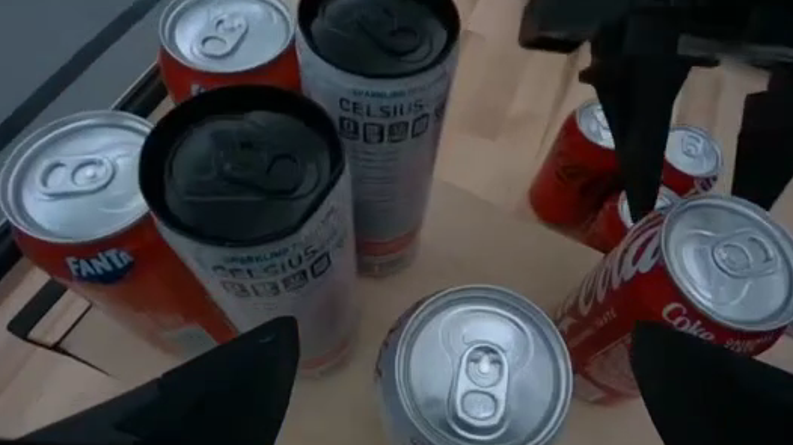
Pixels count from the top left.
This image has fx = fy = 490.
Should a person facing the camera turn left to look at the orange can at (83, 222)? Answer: no
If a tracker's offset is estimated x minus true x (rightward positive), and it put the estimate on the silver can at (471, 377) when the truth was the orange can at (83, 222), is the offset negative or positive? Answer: positive
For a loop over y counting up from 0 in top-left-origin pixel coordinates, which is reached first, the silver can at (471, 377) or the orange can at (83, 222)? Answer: the orange can
